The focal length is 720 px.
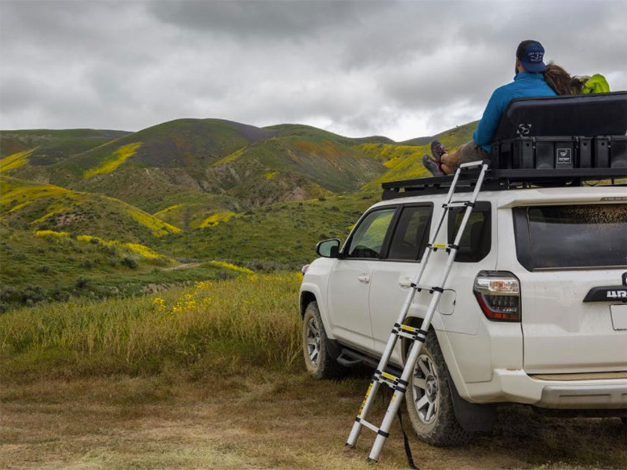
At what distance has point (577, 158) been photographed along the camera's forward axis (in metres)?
5.39

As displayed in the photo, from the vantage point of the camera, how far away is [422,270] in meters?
5.45

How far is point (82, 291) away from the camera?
23.7 metres

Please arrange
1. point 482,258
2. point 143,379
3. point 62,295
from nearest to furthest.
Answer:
point 482,258 → point 143,379 → point 62,295

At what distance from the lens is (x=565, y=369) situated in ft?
15.4

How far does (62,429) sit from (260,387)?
2.32 meters

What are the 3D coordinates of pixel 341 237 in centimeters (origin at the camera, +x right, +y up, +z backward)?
(204, -17, -5191)

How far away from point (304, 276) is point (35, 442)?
3603 mm

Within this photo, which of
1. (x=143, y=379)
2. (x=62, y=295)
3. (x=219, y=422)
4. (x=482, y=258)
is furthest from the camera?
(x=62, y=295)

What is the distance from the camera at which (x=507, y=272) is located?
15.6ft

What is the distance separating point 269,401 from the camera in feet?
24.6

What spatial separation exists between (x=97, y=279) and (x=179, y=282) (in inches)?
119

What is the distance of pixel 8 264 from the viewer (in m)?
26.0

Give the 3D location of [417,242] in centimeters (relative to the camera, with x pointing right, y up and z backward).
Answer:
(88, -6, -603)

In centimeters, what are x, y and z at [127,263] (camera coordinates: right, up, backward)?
(-792, -121, -3052)

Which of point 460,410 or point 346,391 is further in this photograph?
point 346,391

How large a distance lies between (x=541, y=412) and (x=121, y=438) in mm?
3441

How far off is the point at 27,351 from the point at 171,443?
204 inches

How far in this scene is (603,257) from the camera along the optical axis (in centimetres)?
481

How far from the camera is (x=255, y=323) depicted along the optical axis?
32.3 ft

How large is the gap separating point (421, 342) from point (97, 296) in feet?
64.1

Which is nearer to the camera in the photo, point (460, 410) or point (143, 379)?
point (460, 410)

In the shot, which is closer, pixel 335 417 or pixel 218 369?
pixel 335 417
